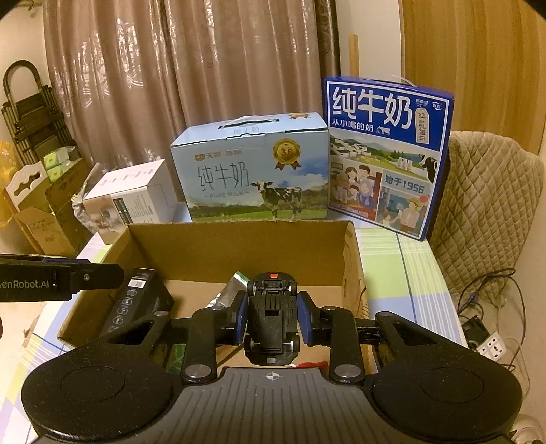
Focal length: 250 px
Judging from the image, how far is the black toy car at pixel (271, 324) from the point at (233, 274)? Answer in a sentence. The point at (233, 274) lies at a distance from the black toy car at pixel (271, 324) of about 287 millimetres.
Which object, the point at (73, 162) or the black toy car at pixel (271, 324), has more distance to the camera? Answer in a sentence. In terms of distance to the camera, between the point at (73, 162) and the black toy car at pixel (271, 324) the larger belongs to the point at (73, 162).
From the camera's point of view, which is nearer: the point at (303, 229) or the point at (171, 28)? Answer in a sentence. Comparing the point at (303, 229) with the point at (171, 28), the nearer to the camera is the point at (303, 229).
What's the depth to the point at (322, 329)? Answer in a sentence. Measured from the camera, the point at (322, 329) is 87 millimetres away.
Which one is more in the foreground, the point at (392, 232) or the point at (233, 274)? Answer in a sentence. For the point at (392, 232) versus the point at (233, 274), closer to the camera is the point at (233, 274).
